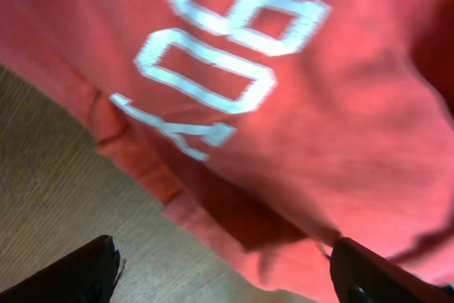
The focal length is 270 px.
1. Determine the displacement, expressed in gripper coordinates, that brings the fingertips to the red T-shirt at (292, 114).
Move the gripper 2 centimetres to the right, 4 centimetres up and 1 centimetre forward.
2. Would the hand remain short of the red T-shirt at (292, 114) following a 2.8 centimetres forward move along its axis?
no
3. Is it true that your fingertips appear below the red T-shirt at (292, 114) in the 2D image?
Yes.
